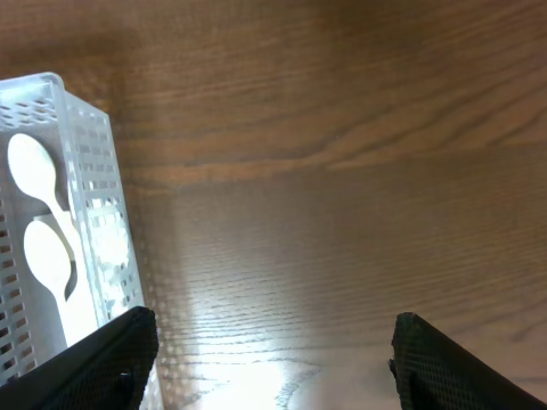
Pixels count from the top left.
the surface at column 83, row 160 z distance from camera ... 0.259 meters
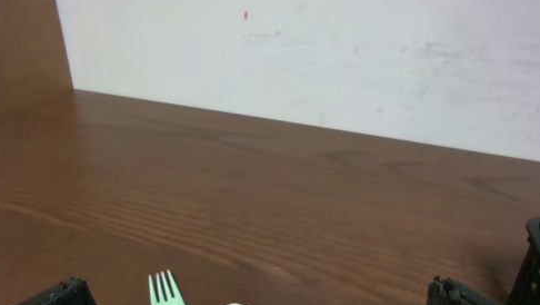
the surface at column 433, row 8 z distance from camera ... 0.504 meters
